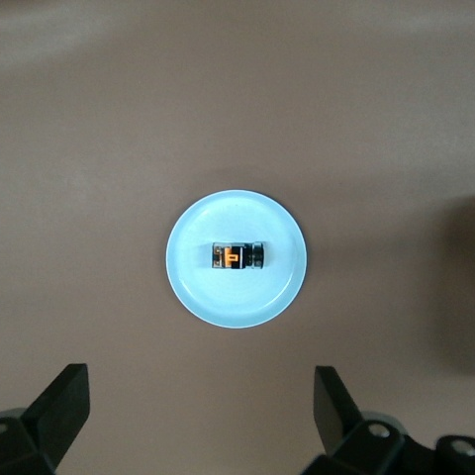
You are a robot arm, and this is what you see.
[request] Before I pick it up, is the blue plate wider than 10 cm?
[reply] Yes.
